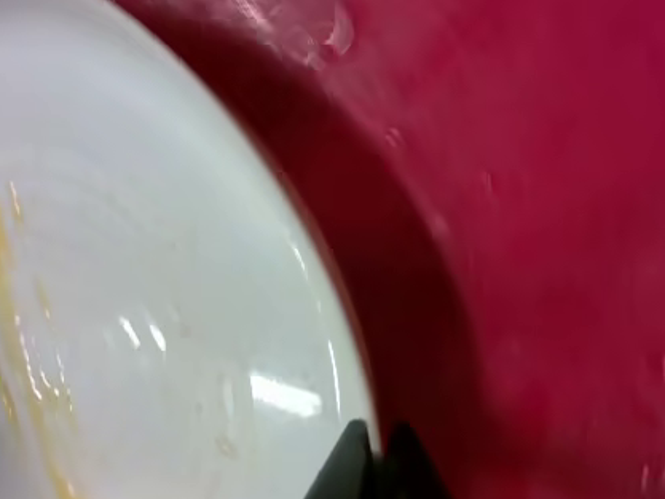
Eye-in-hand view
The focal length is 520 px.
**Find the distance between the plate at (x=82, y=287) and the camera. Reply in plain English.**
The plate at (x=82, y=287) has a depth from the camera of 0.128 m.

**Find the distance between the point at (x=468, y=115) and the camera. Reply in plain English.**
The point at (x=468, y=115) has a depth from the camera of 0.082 m.

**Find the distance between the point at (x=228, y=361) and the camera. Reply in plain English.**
The point at (x=228, y=361) has a depth from the camera of 0.112 m.

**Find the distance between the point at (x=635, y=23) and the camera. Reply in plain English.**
The point at (x=635, y=23) has a depth from the camera of 0.069 m.

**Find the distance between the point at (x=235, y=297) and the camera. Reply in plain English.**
The point at (x=235, y=297) has a depth from the camera of 0.108 m.

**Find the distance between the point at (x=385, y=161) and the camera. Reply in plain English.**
The point at (x=385, y=161) has a depth from the camera of 0.089 m.

